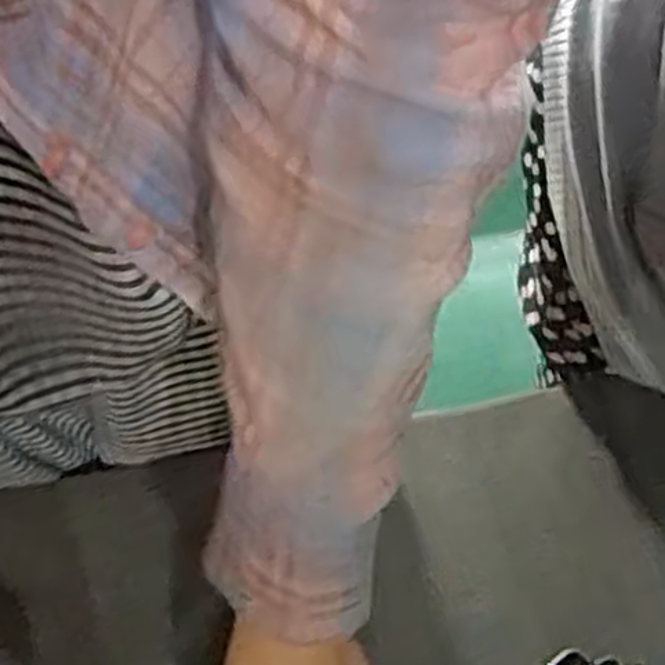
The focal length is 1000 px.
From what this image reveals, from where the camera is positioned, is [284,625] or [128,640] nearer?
[284,625]

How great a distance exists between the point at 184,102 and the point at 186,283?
65mm

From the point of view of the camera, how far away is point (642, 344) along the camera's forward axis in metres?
0.52

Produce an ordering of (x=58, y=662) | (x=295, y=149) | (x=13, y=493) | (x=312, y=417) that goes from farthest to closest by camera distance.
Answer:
(x=13, y=493) > (x=58, y=662) > (x=312, y=417) > (x=295, y=149)

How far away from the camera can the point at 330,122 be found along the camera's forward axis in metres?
0.27

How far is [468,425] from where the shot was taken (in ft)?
1.81

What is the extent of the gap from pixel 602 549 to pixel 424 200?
0.949 ft

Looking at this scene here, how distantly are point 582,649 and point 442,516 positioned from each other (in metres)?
0.10

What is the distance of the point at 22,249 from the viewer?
1.201 feet

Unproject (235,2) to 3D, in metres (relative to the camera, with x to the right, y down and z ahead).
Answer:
(-0.025, -0.086, 0.271)

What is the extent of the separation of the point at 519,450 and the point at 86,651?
0.25 metres

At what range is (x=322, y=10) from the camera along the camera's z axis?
25.0 centimetres

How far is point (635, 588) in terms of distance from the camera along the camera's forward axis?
0.49 metres

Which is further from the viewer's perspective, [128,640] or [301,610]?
[128,640]

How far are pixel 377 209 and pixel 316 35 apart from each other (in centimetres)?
5.2

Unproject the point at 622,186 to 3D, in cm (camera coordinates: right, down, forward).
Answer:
(13.2, -6.6, 46.1)

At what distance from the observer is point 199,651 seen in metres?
0.49

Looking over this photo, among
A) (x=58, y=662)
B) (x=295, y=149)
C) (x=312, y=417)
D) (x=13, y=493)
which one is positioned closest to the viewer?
(x=295, y=149)

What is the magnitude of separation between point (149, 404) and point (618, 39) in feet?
0.92

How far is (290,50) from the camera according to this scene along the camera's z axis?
0.27 m

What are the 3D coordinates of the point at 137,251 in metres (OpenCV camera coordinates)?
(-0.067, -0.027, 0.349)

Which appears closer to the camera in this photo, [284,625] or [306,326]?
[306,326]

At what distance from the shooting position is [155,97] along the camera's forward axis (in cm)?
32.8
